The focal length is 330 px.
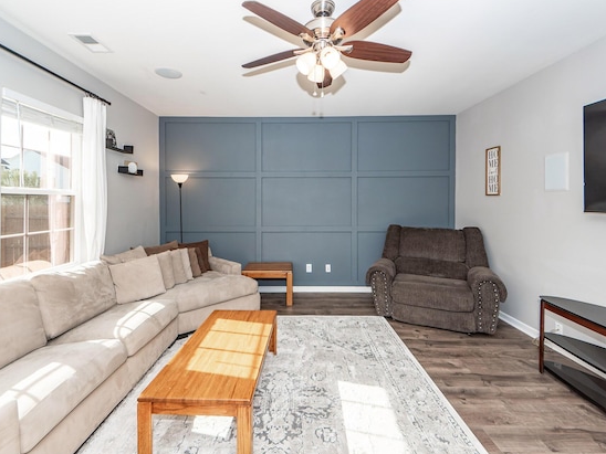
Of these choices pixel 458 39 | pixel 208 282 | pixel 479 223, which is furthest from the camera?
pixel 479 223

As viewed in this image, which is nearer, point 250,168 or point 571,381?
point 571,381

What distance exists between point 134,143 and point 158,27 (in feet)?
6.78

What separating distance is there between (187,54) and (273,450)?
3.03m

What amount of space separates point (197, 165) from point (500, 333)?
4387 mm

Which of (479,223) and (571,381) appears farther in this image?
(479,223)

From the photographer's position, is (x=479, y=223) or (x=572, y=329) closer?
(x=572, y=329)

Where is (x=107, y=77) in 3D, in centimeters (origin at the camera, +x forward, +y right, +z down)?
(341, -201, -153)

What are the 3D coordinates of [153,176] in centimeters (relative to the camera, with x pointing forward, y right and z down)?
(471, -213, -72)

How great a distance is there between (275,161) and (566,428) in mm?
4159

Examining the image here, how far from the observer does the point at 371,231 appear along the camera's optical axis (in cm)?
501

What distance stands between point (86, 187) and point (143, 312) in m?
1.38

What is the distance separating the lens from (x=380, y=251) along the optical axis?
5.02m

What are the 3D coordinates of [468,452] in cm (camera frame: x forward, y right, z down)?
(180, 88, 121)

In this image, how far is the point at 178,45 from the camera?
107 inches

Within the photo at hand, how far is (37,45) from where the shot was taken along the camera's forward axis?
8.61ft

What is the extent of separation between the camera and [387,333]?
346 centimetres

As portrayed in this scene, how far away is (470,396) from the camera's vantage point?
2341 mm

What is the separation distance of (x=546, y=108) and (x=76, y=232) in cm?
464

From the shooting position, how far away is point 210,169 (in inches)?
195

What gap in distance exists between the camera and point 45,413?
1.49 meters

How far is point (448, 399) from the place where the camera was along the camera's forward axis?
2.30 meters

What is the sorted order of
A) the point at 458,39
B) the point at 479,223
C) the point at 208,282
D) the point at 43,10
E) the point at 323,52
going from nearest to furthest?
the point at 323,52
the point at 43,10
the point at 458,39
the point at 208,282
the point at 479,223
